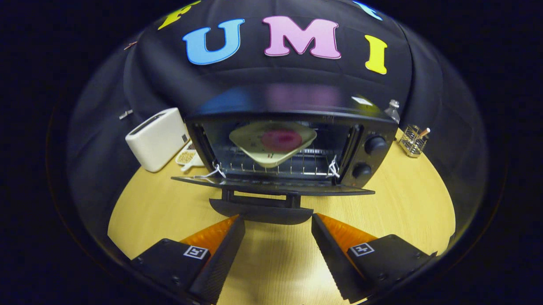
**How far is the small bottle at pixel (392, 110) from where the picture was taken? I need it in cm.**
31.4 centimeters

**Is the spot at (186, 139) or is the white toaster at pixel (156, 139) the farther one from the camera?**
the spot at (186, 139)

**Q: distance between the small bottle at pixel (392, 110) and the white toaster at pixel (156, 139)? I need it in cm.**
75.1 centimeters

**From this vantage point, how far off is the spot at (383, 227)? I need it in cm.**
18.8 centimeters

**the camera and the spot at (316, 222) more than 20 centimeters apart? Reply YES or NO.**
NO

